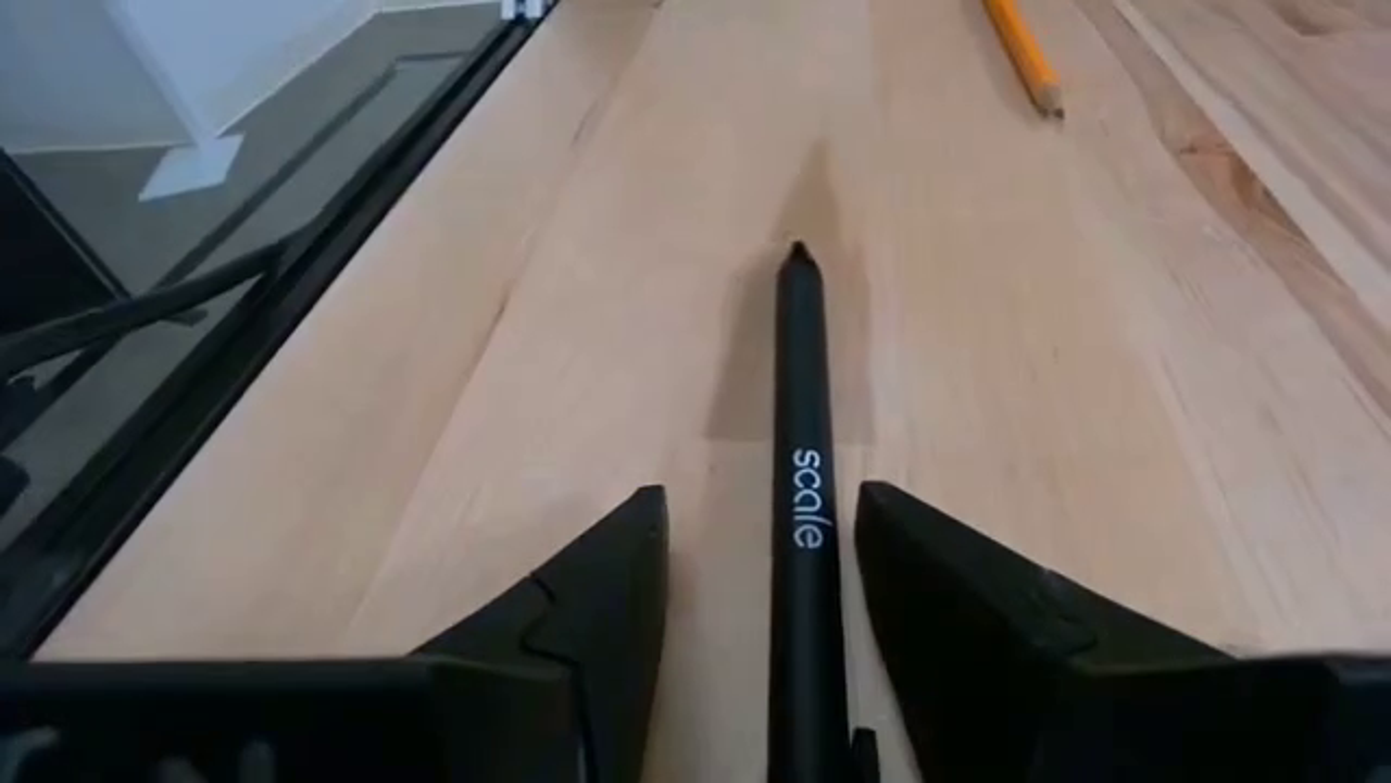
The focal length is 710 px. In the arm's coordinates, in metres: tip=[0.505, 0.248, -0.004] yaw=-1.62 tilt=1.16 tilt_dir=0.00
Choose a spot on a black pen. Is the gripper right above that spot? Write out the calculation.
Black pen: pixel (803, 470)
Spot straight below the gripper: (776, 511)
Error right in the picture ≈ 0.004 m
Error up in the picture ≈ 0.002 m
Picture right, in the arm's axes = (cos(yaw), sin(yaw)) = (cos(-1.62), sin(-1.62)) = (-0.049, -0.999)
Picture up, in the arm's axes = (-sin(yaw), cos(yaw)) = (0.999, -0.049)
Move = error right × picture right + error up × picture up = 0.004 × (-0.049, -0.999) + 0.002 × (0.999, -0.049) = (0.002, -0.004) m
New position = tip + move = (0.505, 0.248) + (0.002, -0.004) = (0.507, 0.244) m
Length of the move = √(0.002² + (-0.004)²) = 0.004 m
Lined up (within 0.02 m)? 0.004 < 0.02, so yes
